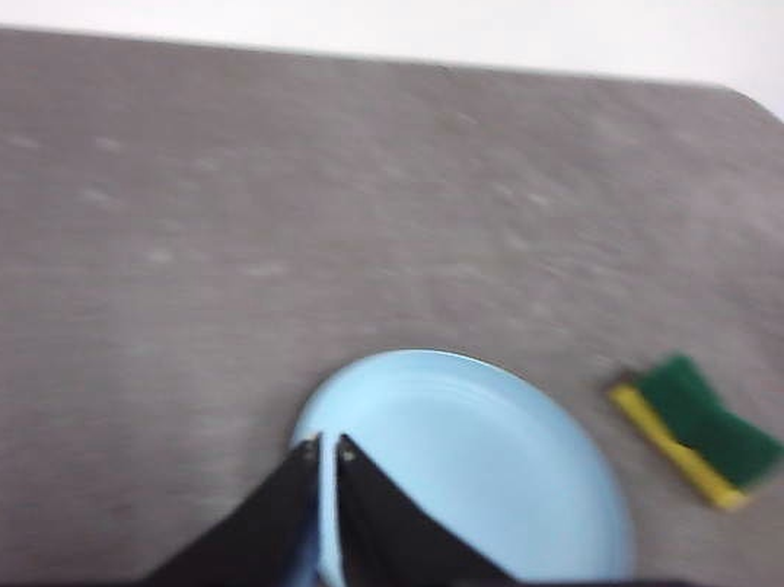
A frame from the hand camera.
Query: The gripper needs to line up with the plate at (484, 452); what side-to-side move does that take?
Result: From here, 3.9 in right.
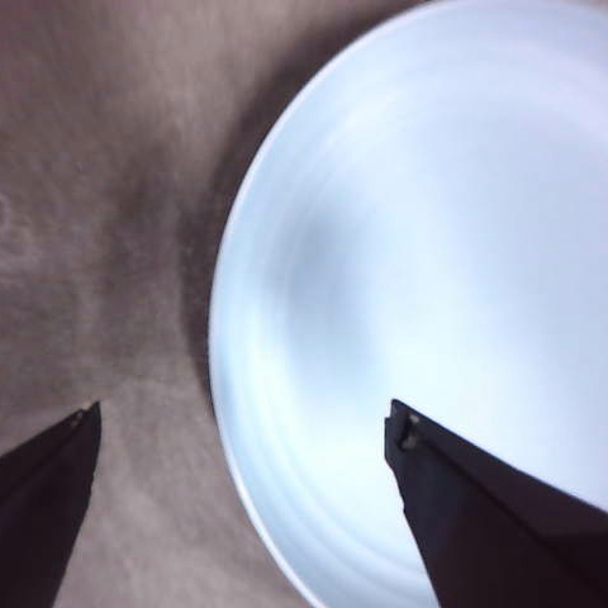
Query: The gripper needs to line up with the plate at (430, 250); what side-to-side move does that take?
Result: From here, 2.3 in right.
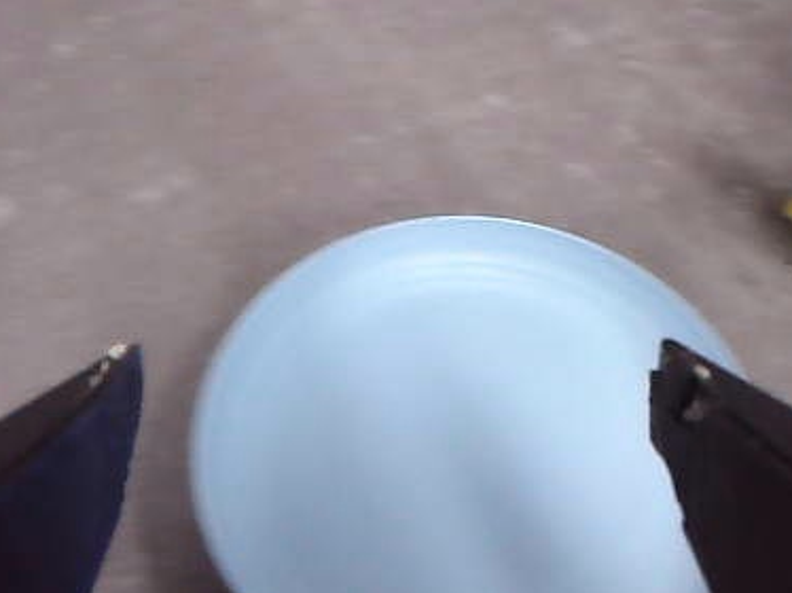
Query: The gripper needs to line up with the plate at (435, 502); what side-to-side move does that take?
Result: From here, 0.5 in right.
